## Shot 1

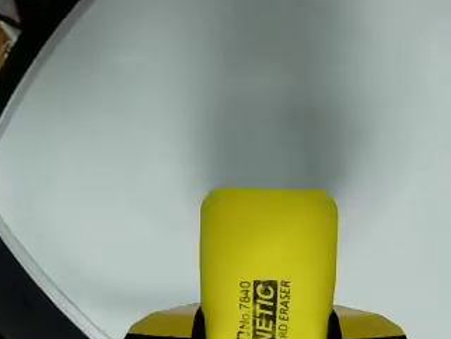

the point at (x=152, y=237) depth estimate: 196 mm
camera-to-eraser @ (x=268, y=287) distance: 85 mm
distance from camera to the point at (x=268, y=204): 91 mm
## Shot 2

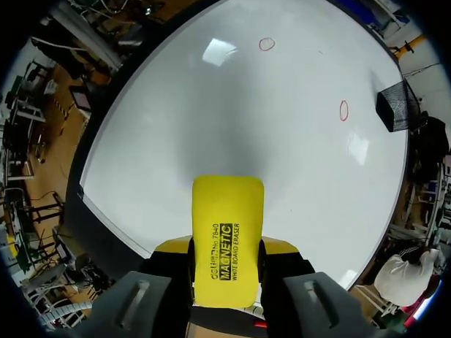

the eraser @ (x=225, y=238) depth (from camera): 85 mm
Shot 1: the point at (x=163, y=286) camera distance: 195 mm
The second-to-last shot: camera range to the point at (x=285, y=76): 184 mm
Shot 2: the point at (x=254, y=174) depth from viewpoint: 183 mm
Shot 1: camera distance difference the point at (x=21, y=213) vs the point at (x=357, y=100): 33 mm
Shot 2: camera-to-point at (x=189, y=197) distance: 183 mm
